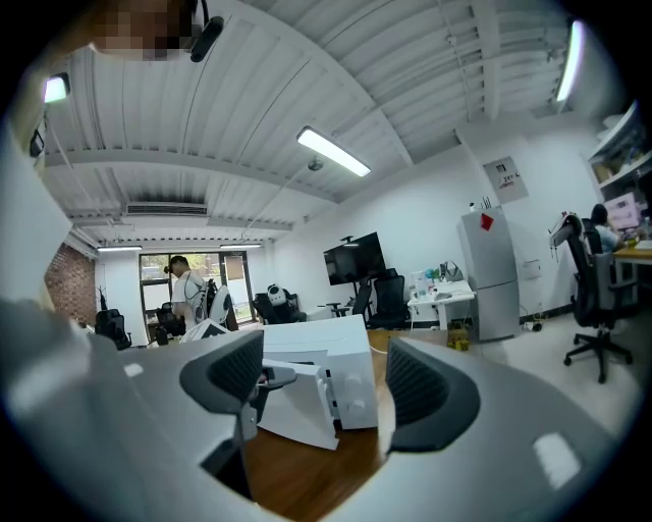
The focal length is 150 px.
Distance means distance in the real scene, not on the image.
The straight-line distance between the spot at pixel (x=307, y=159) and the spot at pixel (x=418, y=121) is 1.87 metres.
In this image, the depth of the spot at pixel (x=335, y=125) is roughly 1.77 metres.
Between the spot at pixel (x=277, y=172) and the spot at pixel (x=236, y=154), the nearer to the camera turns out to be the spot at pixel (x=236, y=154).
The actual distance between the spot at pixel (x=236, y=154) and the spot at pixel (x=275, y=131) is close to 0.68 metres.
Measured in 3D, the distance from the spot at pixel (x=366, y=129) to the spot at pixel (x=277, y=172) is 1.60 metres.
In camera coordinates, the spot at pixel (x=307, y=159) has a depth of 2.33 metres.
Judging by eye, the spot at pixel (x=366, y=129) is 1.88 metres from the camera.
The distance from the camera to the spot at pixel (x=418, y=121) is 1.69 metres.
